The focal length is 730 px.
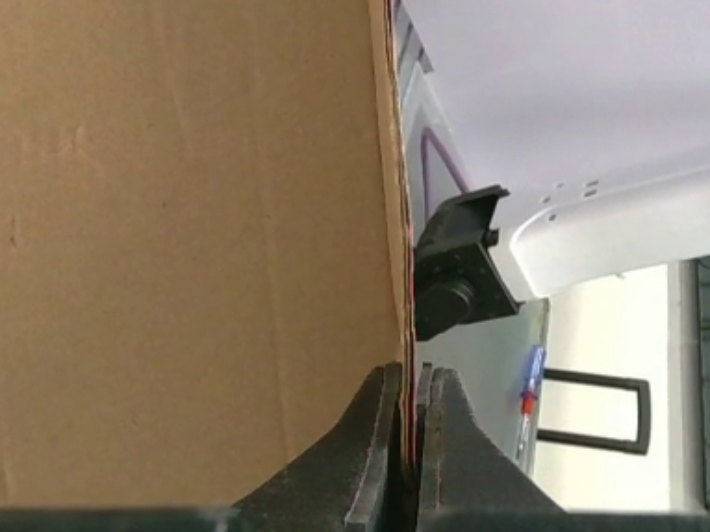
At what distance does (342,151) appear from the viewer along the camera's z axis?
15.3 centimetres

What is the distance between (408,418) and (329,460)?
0.068 ft

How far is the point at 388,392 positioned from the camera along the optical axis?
123 mm

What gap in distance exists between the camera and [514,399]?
932 millimetres

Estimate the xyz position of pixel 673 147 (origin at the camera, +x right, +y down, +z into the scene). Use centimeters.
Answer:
(34.6, -13.0, 75.7)

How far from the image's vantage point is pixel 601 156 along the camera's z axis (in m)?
0.794

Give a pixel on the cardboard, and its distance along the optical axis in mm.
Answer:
[114,152], 160 mm

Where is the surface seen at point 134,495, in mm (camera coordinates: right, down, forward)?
(-46, 49, 159)

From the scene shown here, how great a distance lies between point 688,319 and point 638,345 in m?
0.338

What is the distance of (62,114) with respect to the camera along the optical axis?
0.161 metres

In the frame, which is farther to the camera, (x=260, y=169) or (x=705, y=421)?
(x=705, y=421)

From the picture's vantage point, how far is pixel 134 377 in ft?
0.521

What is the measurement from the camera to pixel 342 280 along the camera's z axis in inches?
6.07

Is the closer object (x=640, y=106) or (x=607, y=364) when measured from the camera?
(x=640, y=106)

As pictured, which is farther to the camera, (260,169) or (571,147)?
(571,147)

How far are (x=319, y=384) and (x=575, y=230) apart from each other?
303 mm

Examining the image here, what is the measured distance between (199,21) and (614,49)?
61.5 cm

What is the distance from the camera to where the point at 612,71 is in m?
0.699
